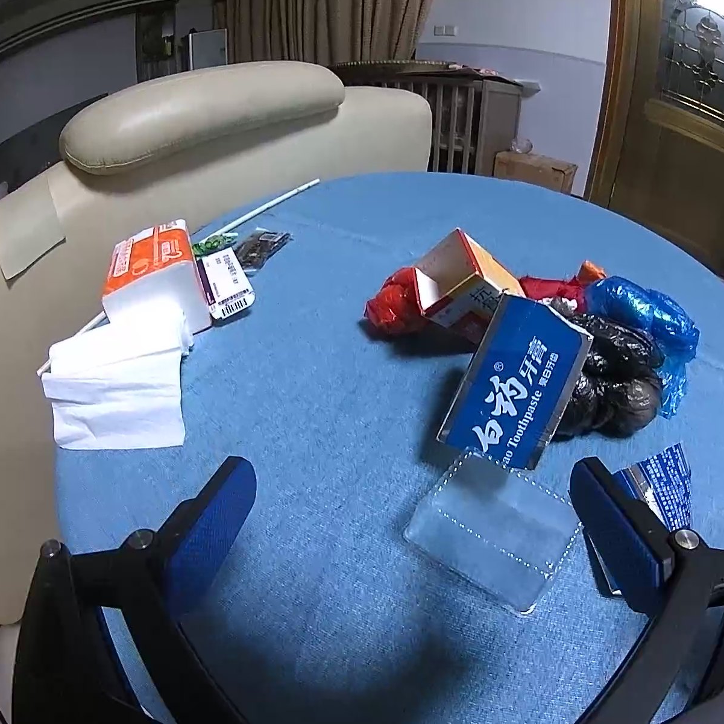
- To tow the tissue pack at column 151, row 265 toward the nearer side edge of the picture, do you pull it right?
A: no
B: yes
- A
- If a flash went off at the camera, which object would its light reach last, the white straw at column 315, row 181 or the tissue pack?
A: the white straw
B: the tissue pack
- A
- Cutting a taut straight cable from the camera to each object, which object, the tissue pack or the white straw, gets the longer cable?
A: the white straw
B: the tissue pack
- A
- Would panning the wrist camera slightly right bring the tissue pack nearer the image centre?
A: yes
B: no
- B
